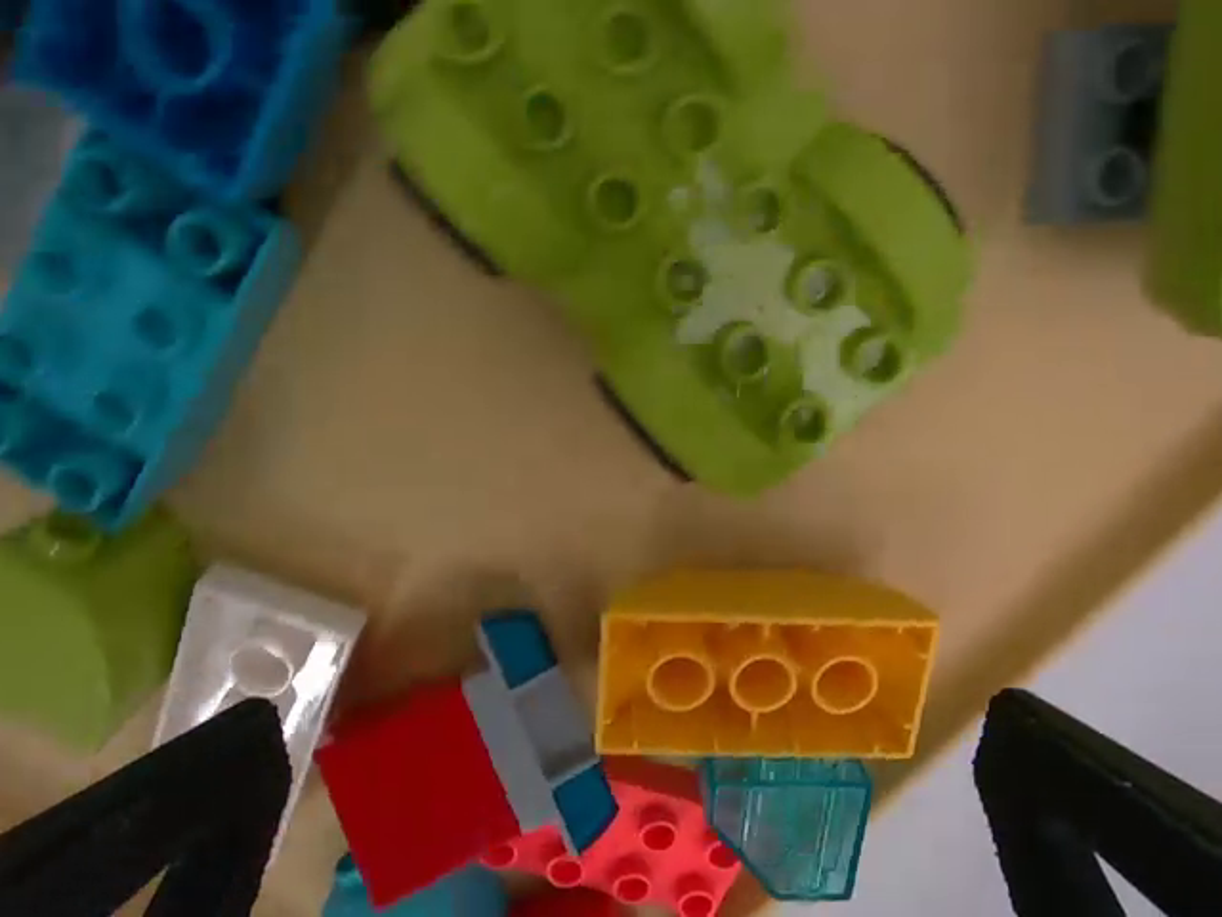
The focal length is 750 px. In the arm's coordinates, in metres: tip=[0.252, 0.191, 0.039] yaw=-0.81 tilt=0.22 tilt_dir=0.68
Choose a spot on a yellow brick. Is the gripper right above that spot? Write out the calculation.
Yellow brick: pixel (764, 660)
Going straight down, the gripper lands at: (624, 549)
Gap right in the picture ≈ 0.029 m
Gap up in the picture ≈ -0.021 m
Picture right, in the arm's axes = (cos(yaw), sin(yaw)) = (cos(-0.81), sin(-0.81)) = (0.689, -0.724)
Picture up, in the arm's axes = (-sin(yaw), cos(yaw)) = (0.724, 0.689)
Move = gap right × picture right + gap up × picture up = 0.029 × (0.689, -0.724) + (-0.021) × (0.724, 0.689) = (0.005, -0.035) m
Goal = tip + move = (0.252, 0.191) + (0.005, -0.035) = (0.257, 0.156) m
Distance to move = √(0.005² + (-0.035)²) = 0.035 m
Lined up (within 0.02 m)? 0.035 ≥ 0.02, so no
